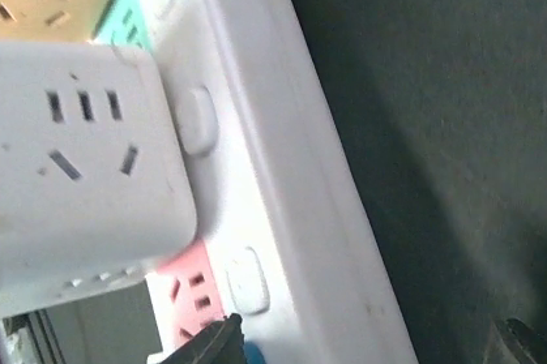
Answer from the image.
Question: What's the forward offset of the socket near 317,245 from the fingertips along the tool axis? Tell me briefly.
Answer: 0.4 inches forward.

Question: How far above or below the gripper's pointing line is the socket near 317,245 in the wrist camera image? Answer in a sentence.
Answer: The socket near 317,245 is 0.6 inches up.

